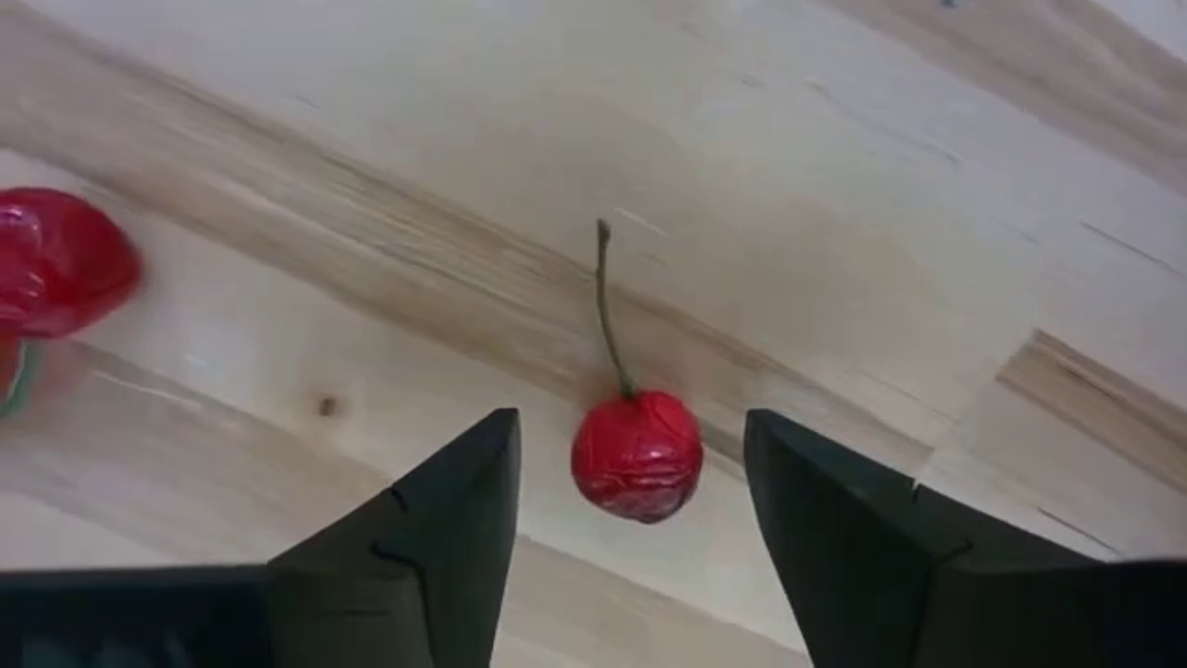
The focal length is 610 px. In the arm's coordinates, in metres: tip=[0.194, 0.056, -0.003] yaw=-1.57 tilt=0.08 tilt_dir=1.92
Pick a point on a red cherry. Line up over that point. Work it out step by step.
Red cherry: at (637, 462)
Spot straight below the gripper: (652, 436)
Offset right in the picture ≈ -0.003 m
Offset up in the picture ≈ -0.001 m
Picture right, in the arm's axes = (cos(yaw), sin(yaw)) = (cos(-1.57), sin(-1.57)) = (0.001, -1.000)
Picture up, in the arm's axes = (-sin(yaw), cos(yaw)) = (1.000, 0.001)
Move = offset right * picture right + offset up * picture up = -0.003 * (0.001, -1.000) + (-0.001) * (1.000, 0.001) = (-0.001, 0.003) m
New position = tip + move = (0.194, 0.056) + (-0.001, 0.003) = (0.193, 0.059) m
Length of the move = sqrt((-0.001)^2 + 0.003^2) = 0.003 m
Already lined up (within 0.02 m)? 0.003 < 0.02, so yes
